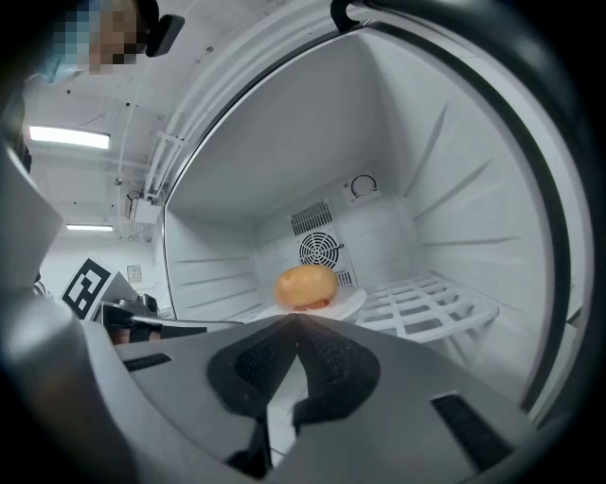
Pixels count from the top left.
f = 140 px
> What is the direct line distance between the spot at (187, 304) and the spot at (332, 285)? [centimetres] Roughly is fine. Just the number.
24
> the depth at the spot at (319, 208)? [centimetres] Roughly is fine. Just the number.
28
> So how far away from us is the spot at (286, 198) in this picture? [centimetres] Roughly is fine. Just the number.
30
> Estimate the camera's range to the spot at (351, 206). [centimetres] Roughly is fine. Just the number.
25
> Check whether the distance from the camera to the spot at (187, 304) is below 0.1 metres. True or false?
false
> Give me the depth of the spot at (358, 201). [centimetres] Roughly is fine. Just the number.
24
